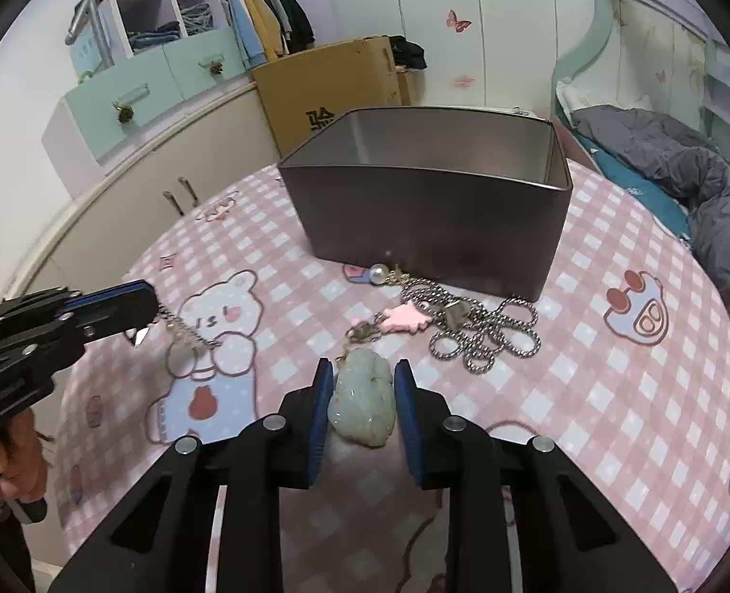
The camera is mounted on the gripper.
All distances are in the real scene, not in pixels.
pixel (267, 50) ↔ pixel (224, 352) distance	126.4 cm
pixel (606, 270) / pixel (499, 515) distance	16.4 cm
pixel (512, 298) depth from viewpoint	14.0 cm
estimated depth of pixel (411, 319)	14.0 cm
range to pixel (499, 515)	4.5 cm
